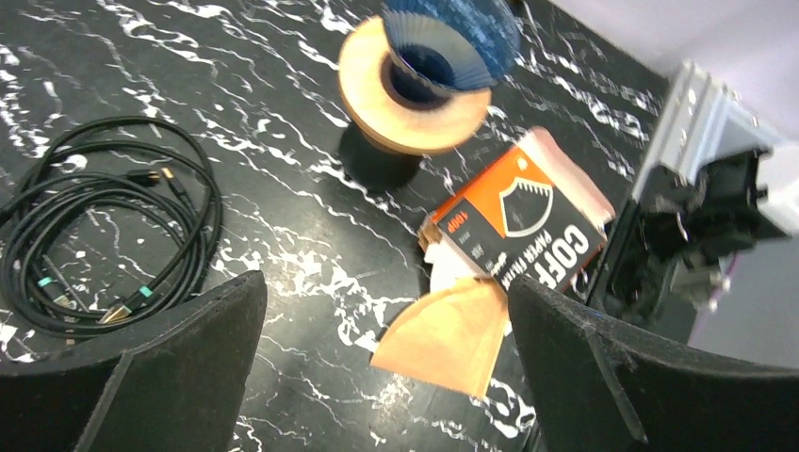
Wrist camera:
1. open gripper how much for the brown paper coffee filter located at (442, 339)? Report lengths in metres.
Somewhere near 0.102m.
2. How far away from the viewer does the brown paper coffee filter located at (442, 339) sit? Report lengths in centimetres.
About 37.9cm from the camera.
